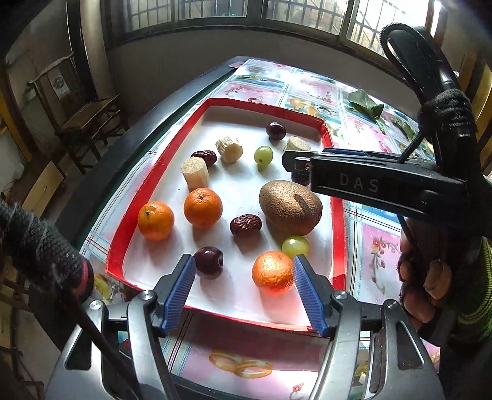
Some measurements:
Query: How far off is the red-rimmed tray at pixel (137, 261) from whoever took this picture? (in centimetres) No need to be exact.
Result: Around 16 centimetres
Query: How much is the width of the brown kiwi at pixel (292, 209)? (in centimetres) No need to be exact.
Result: Around 6 centimetres
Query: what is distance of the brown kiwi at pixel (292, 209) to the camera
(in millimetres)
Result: Around 158 millimetres
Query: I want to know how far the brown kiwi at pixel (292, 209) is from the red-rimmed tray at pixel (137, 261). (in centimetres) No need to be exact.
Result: Around 15 centimetres
